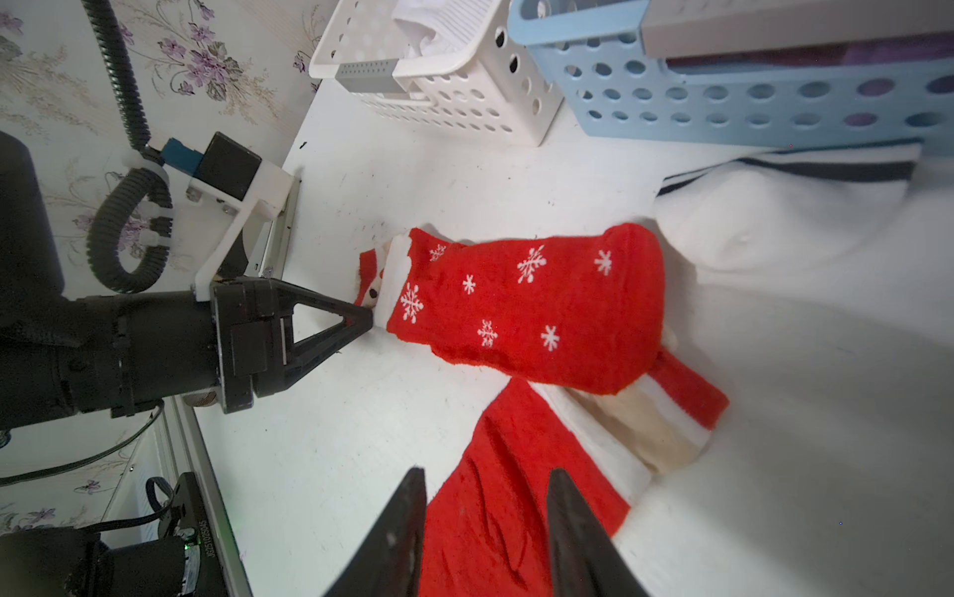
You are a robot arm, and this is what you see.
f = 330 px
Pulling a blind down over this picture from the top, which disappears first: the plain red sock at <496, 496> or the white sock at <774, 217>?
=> the white sock
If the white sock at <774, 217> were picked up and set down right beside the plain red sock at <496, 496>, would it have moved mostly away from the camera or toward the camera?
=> away from the camera
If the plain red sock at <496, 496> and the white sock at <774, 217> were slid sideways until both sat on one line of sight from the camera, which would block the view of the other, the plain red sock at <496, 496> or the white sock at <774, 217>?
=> the white sock
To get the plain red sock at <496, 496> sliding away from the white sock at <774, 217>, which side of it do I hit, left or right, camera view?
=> right
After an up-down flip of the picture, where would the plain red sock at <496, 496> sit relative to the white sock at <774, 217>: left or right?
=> left
